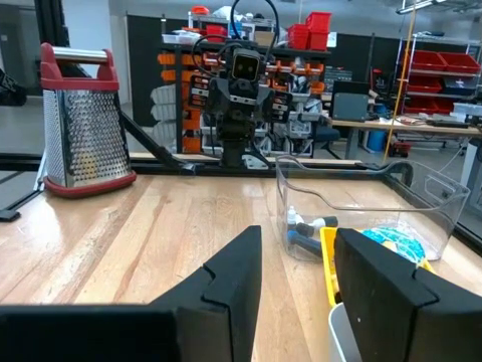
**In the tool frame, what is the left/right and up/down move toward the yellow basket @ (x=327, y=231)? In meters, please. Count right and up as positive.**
[0.066, -0.143]

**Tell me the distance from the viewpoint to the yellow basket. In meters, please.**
0.404

